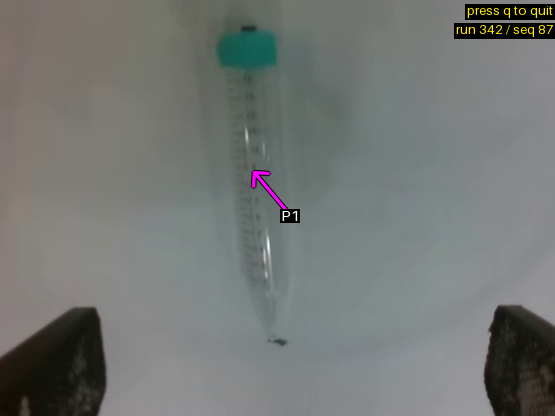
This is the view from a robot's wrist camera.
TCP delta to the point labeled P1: 0.009 m left; 0.008 m up; 0.095 m forward
